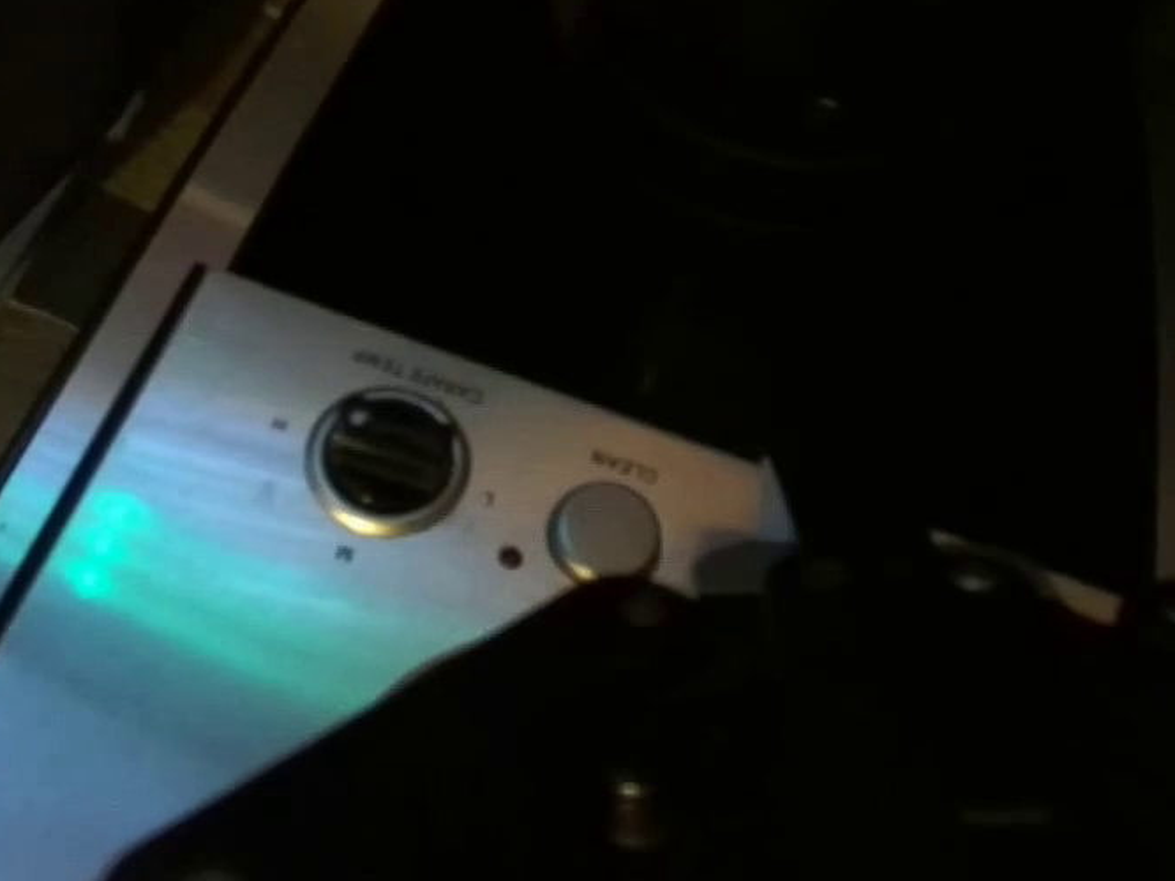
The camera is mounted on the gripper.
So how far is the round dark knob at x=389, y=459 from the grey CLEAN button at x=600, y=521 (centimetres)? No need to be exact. 3
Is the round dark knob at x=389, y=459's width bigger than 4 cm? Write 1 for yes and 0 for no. 0
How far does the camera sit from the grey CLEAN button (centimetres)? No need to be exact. 16
